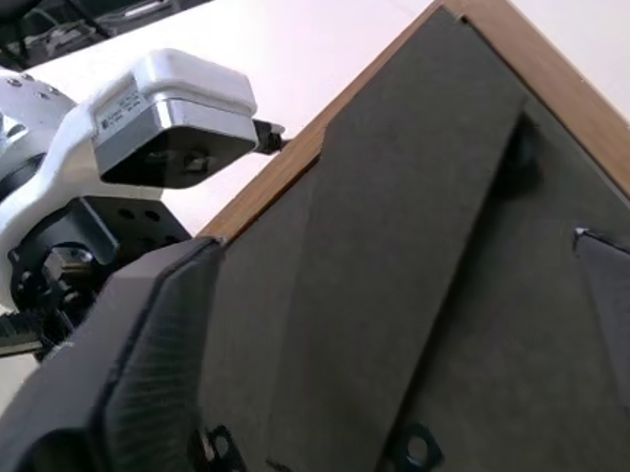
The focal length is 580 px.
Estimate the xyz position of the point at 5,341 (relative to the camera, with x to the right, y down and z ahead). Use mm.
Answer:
(-101, 34, 194)

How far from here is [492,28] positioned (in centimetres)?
13.4

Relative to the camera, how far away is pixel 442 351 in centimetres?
12.7

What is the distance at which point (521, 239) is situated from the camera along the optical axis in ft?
0.380

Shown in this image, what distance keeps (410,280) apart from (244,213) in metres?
0.062

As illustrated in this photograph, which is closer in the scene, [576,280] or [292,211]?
[576,280]

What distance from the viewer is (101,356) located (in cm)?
6.7

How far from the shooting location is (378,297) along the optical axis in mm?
143

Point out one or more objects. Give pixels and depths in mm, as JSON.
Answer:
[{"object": "folded easel stand", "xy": [394, 283], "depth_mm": 140}]

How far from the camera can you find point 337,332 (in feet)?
0.486

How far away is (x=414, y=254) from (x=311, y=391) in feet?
0.147

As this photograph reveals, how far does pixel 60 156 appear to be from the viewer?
0.192m

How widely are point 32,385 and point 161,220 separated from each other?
163 millimetres

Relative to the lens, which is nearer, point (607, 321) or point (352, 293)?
point (607, 321)

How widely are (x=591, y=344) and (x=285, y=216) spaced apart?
88mm

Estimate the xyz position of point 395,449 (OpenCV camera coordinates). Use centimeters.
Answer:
(1.9, 5.1, 14.0)

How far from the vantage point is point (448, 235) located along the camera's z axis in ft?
0.442

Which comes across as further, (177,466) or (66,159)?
(66,159)
